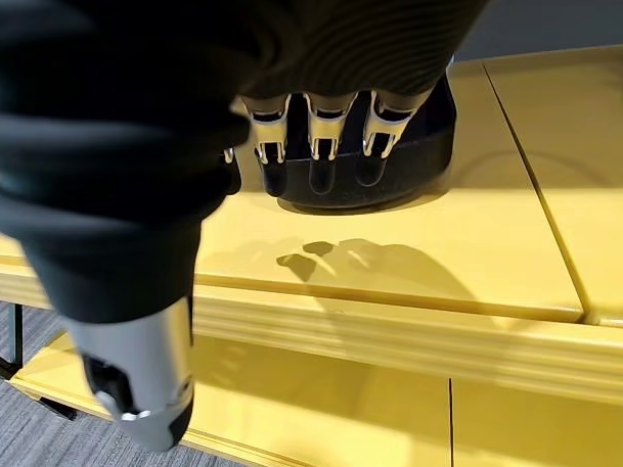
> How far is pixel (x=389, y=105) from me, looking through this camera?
Measured from the camera, pixel (x=389, y=105) is 116 mm away.
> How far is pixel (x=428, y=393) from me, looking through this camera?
Measured from the camera, pixel (x=428, y=393) is 458 mm away.
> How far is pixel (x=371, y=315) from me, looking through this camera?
Measured from the camera, pixel (x=371, y=315) is 166 mm away.
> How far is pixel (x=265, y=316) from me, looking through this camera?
Measured from the camera, pixel (x=265, y=316) is 189 mm away.
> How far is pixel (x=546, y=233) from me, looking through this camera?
Measured from the camera, pixel (x=546, y=233) is 192 mm away.
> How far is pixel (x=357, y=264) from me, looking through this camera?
Measured from the camera, pixel (x=357, y=264) is 197 mm away.
